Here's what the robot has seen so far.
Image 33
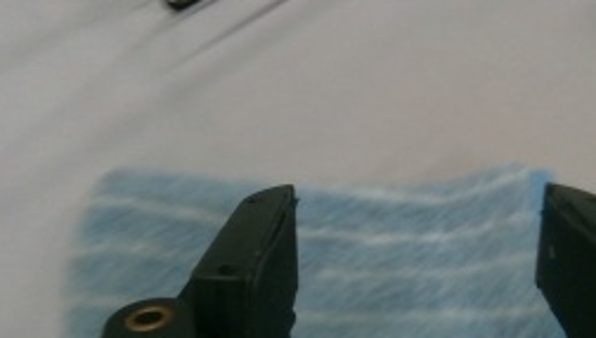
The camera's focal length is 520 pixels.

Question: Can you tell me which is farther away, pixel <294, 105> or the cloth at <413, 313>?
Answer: pixel <294, 105>

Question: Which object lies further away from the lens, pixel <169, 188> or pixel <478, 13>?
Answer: pixel <478, 13>

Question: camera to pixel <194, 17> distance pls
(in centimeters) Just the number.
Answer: 24.0

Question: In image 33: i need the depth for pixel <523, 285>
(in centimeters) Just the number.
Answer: 16.7

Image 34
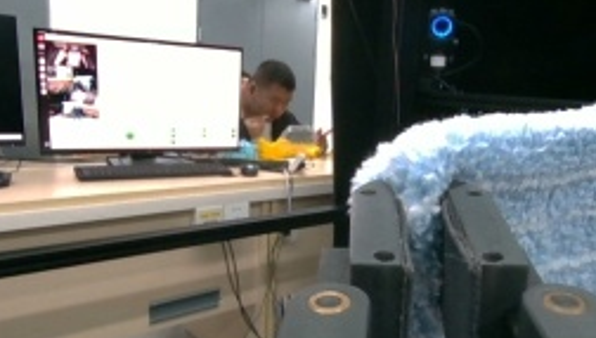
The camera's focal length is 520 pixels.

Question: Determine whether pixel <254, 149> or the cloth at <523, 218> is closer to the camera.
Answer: cloth at <523, 218>

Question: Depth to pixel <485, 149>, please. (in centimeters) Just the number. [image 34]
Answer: 12.1

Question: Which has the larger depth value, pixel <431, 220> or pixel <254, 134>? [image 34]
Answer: pixel <254, 134>

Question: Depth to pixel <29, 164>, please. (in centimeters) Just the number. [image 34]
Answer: 165.2

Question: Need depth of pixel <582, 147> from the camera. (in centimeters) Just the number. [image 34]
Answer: 14.3

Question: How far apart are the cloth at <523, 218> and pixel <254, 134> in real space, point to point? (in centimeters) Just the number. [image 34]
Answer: 201.5

